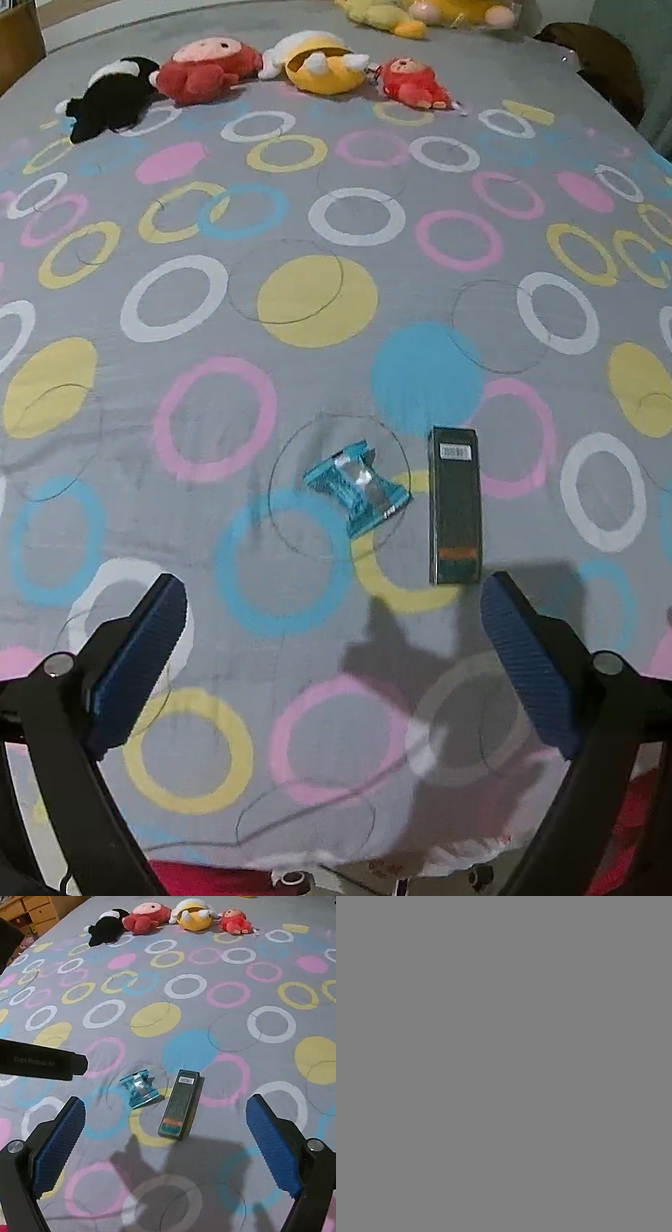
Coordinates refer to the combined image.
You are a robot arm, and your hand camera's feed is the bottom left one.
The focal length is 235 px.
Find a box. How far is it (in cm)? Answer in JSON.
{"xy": [180, 1111], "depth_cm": 35.1}
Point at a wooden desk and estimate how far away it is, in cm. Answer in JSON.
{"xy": [31, 904], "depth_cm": 142.5}
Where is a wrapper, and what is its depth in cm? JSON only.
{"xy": [140, 1089], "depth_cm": 37.6}
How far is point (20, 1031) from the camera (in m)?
0.591
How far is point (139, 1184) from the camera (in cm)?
29.0
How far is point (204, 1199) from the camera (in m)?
0.262
